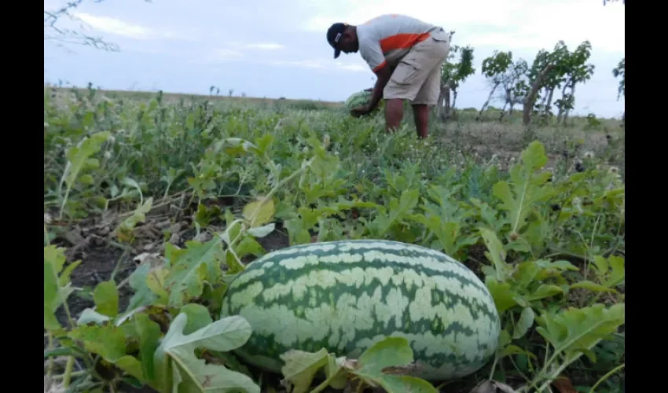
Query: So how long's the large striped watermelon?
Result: 1.4 ft
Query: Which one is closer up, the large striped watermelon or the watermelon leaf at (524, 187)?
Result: the large striped watermelon
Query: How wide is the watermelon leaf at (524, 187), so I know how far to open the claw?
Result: 0.3 ft
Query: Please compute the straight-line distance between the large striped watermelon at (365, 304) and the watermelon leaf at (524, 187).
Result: 1.3 ft
